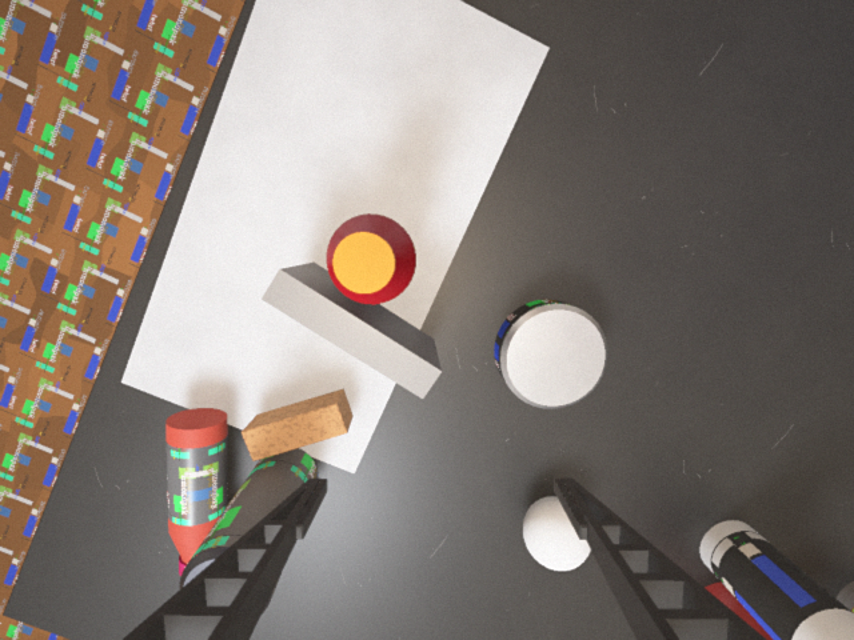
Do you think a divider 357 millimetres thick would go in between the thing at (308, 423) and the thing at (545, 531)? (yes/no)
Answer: no
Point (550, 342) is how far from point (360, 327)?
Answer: 152 millimetres
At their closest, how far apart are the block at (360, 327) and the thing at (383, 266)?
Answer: 8 millimetres
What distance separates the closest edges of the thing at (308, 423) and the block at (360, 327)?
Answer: 56 millimetres
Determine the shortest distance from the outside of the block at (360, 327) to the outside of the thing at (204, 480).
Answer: 121 millimetres
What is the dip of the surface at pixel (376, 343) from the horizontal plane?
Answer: 0 deg
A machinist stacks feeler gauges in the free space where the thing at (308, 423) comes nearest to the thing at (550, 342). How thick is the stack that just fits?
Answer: 129 millimetres
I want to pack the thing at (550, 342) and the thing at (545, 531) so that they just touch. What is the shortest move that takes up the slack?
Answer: 84 millimetres
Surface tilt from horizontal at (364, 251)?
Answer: 0 deg
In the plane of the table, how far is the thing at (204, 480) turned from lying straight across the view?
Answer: 85 deg
